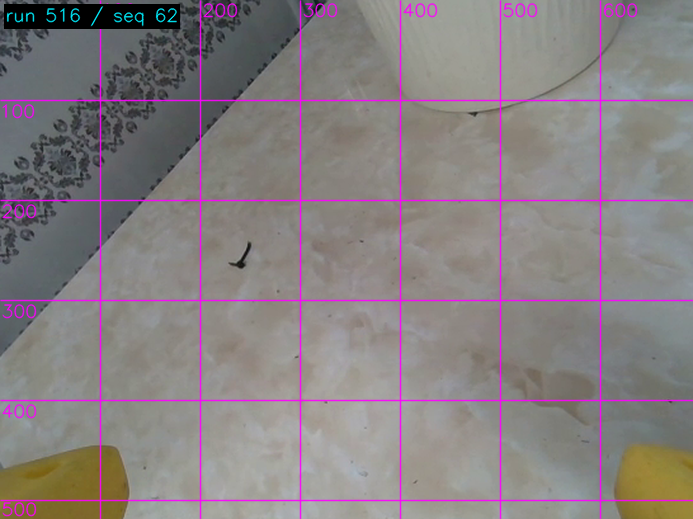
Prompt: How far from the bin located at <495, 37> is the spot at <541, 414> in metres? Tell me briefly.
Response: 0.282 m or so.

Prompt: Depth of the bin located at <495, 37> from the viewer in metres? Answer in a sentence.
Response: The depth is 0.386 m.

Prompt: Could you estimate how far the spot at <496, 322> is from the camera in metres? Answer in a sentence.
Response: I'd estimate 0.324 m.

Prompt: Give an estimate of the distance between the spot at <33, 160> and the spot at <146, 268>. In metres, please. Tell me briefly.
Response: About 0.197 m.

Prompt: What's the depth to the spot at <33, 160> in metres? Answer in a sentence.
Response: Its depth is about 0.580 m.

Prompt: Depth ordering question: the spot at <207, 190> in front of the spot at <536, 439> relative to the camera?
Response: No

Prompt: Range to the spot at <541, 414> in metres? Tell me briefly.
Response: 0.278 m, roughly.

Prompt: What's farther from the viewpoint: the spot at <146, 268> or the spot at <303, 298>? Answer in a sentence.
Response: I'd go with the spot at <146, 268>.

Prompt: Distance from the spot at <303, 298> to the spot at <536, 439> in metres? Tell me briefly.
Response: About 0.208 m.

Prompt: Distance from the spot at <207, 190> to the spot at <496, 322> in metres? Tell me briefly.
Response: Around 0.367 m.

